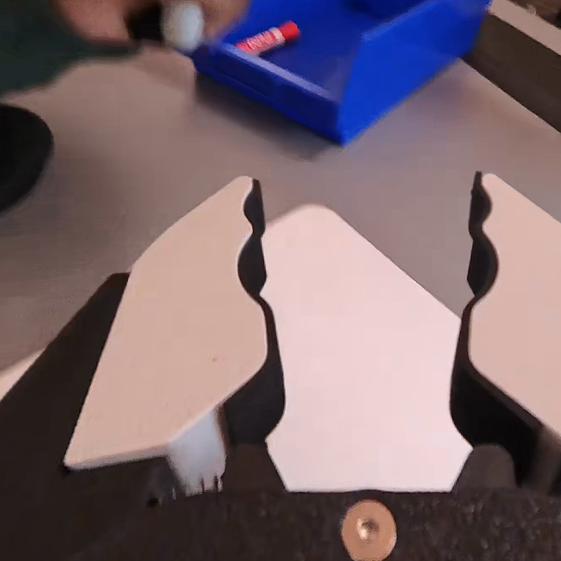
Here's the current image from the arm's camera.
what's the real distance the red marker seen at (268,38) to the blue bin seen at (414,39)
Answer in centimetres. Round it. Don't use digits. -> Seventeen centimetres
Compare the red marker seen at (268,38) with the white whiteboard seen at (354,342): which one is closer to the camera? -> The white whiteboard
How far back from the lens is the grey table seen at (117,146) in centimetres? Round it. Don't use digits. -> Thirty-nine centimetres
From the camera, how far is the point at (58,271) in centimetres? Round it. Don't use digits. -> Thirty-one centimetres
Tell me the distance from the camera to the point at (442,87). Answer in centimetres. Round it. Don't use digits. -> Forty-four centimetres
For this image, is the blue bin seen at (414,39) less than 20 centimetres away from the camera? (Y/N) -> N
